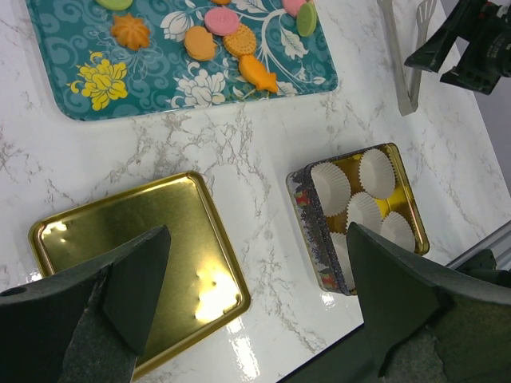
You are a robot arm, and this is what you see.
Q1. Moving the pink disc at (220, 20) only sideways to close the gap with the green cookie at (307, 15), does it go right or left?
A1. Right.

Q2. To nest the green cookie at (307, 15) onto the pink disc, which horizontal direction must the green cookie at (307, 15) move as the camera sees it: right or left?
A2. Left.

